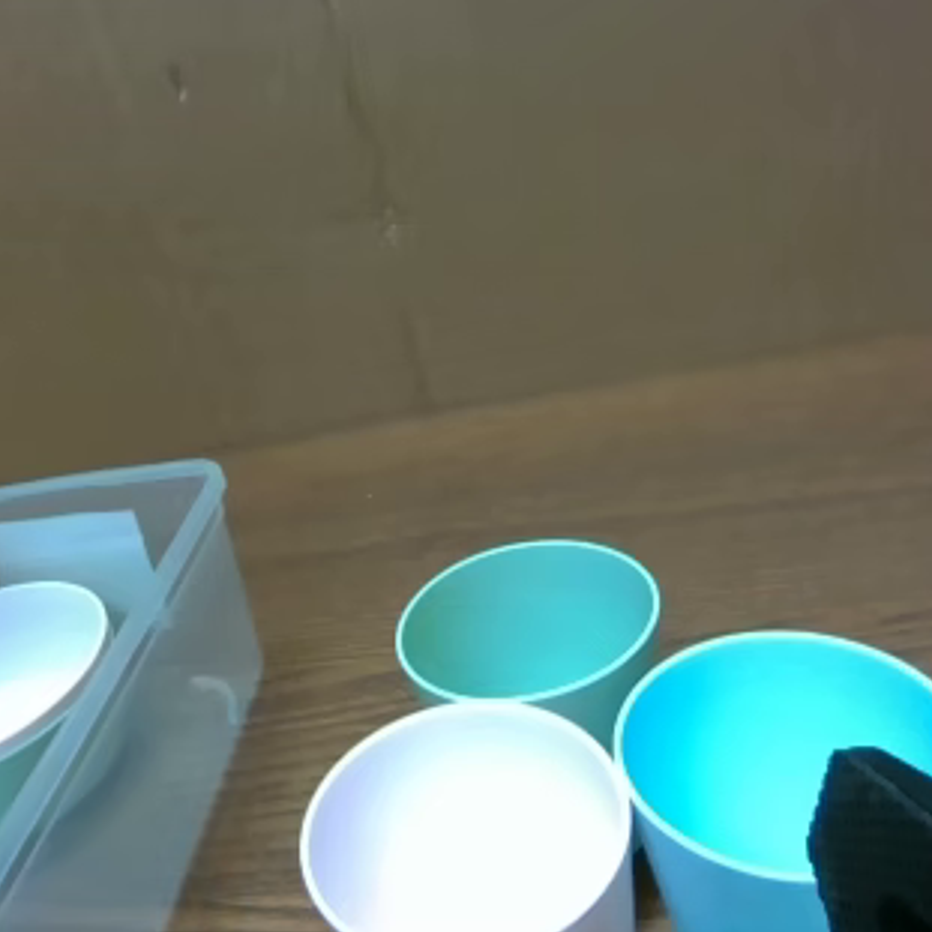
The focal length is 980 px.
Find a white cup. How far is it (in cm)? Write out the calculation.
Location: (471, 813)
Opposite edges: (301, 846), (630, 846)
Apparent size = 630 - 301 = 329 px
True size ~ 7.4 cm
Distance from the camera = focal length * true size / apparent size = 980 * 7.4 / 329 = 22.0 cm
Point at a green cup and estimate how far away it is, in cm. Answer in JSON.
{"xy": [531, 621], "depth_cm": 32.6}
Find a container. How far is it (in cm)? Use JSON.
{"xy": [37, 915], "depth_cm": 24.8}
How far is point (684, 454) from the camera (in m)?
0.514
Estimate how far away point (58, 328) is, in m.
0.664
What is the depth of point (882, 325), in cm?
56.6
